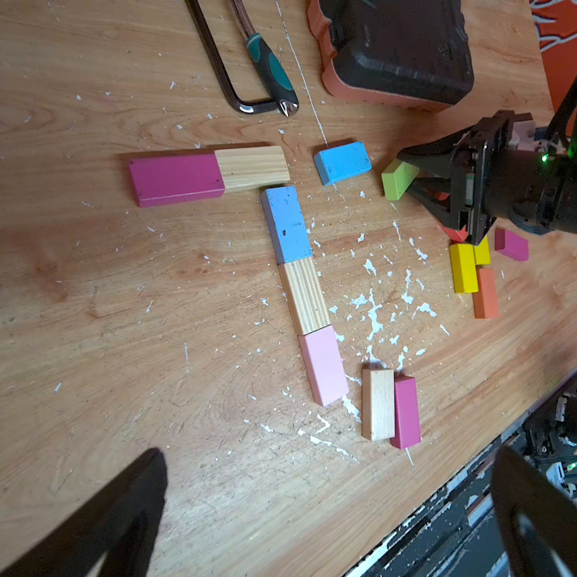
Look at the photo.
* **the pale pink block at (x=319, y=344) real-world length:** 0.059m
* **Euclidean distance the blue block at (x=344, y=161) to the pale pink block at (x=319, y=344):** 0.168m
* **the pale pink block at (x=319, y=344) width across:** 0.032m
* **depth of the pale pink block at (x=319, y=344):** 0.281m
